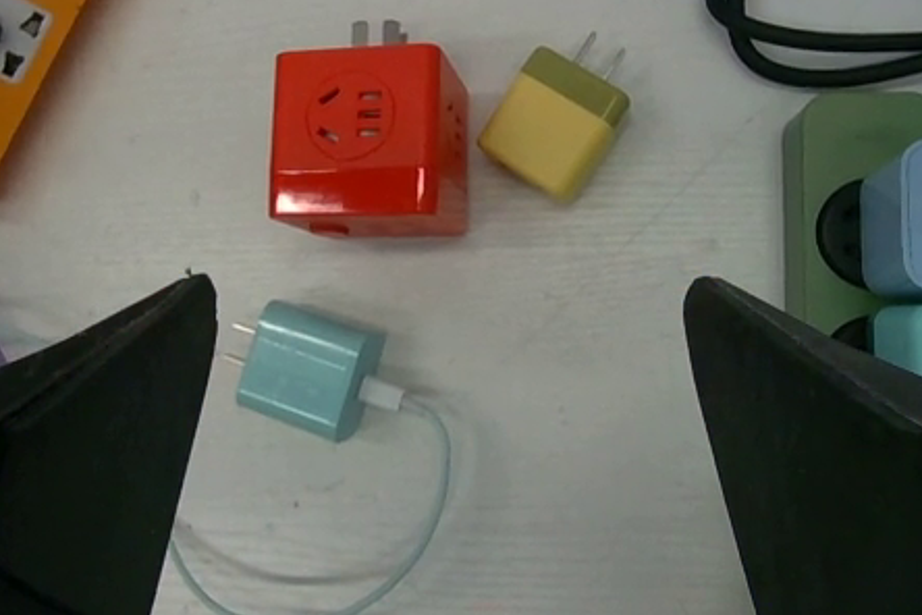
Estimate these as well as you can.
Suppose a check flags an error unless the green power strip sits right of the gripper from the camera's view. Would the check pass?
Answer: yes
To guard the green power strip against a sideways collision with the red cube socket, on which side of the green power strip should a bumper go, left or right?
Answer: left
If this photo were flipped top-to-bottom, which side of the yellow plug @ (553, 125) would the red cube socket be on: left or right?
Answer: left
